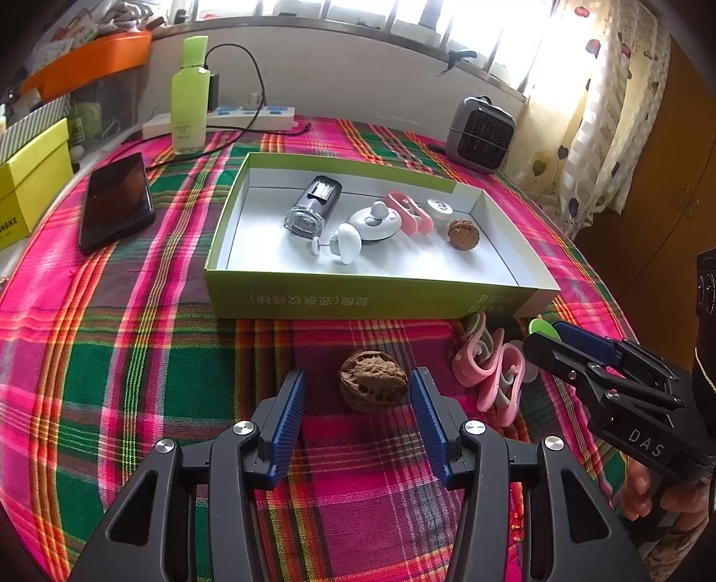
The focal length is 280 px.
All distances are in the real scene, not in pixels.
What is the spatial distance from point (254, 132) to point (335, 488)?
16.41 inches

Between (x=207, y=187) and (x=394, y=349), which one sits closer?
(x=394, y=349)

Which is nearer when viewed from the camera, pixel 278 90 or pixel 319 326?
pixel 319 326

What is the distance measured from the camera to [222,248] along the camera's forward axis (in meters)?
0.139

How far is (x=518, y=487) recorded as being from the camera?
10.8cm

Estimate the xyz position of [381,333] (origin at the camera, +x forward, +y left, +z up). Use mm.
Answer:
(155, -13, -16)

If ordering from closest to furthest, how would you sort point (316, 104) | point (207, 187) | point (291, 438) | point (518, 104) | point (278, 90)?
point (291, 438) → point (207, 187) → point (278, 90) → point (316, 104) → point (518, 104)

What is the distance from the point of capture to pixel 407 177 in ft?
0.782

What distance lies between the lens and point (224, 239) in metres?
0.144

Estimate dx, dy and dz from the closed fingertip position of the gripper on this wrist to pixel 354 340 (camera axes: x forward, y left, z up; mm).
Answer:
(17, 2, 15)

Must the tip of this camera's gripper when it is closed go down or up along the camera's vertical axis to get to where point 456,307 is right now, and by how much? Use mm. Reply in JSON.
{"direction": "up", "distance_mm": 33}

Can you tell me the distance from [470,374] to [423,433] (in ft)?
0.195

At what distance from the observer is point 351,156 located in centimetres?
31.2

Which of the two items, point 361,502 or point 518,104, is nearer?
point 361,502

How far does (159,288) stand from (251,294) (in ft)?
0.236

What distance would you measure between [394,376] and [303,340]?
53 millimetres

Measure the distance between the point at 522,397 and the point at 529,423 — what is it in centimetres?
1.9

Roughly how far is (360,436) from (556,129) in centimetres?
82.9

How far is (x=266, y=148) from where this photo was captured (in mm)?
277

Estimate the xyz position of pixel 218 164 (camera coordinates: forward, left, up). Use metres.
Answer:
(0.240, 0.149, 0.149)

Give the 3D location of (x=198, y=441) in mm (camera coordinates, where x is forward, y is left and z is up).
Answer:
(96, 70, -60)

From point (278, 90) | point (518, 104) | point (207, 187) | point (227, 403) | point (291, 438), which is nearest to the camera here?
point (291, 438)

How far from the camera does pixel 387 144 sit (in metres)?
0.394

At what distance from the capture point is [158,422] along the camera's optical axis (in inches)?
3.69

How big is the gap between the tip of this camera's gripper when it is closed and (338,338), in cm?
2.5

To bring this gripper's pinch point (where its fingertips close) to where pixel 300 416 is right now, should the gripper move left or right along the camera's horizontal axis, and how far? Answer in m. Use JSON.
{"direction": "left", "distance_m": 0.023}

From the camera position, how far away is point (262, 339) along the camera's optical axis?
135 millimetres
